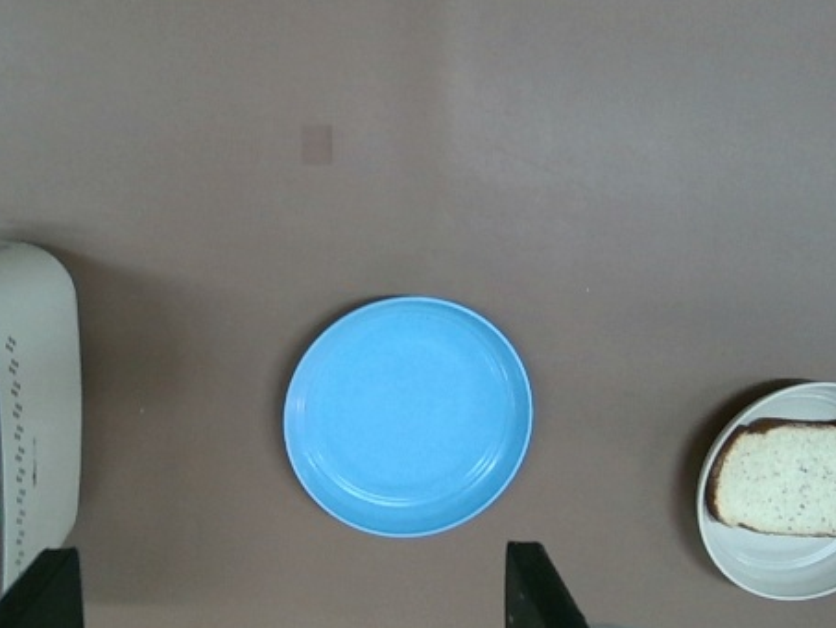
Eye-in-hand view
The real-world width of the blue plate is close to 7.8 in.
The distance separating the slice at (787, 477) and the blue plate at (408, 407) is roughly 13.0 in.
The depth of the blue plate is 22.9 in.
